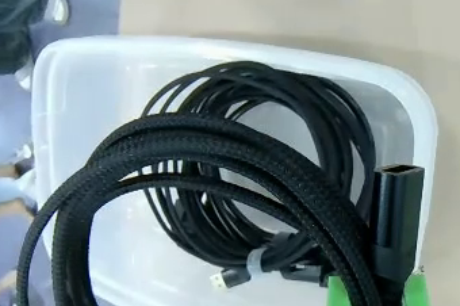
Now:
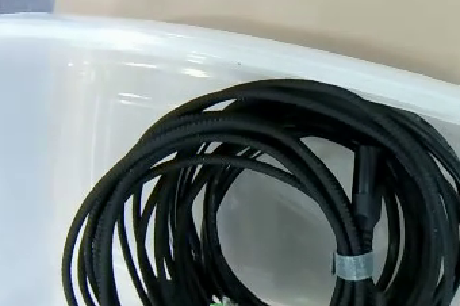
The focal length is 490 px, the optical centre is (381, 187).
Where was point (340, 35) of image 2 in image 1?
[294, 34]
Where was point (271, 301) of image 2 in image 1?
[264, 227]
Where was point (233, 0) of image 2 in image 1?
[228, 19]
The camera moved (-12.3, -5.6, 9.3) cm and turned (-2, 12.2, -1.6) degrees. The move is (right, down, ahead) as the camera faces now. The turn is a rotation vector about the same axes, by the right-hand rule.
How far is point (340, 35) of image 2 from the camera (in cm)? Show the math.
In image 1: (294, 34)
Lens distortion: too large to triangulate
Estimated depth ≈ 25.9 cm
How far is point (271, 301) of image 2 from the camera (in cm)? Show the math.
In image 1: (264, 227)
Lens distortion: small
With the camera's turn undone = (264, 227) rotated by (2, -12.2, 1.6) degrees = (145, 207)
Disparity in x = 145 − 271 = -126 px
Pixels from centre = 145 − 381 = -236 px
Depth = (focal length × move right − pixels from centre × move ahead) ÷ disparity = (490 × (-12.3) − (-236) × 9.3) ÷ (-126) = (-6027 − (-2194.8)) ÷ (-126) = -3832.2 ÷ (-126) = 30.4 cm
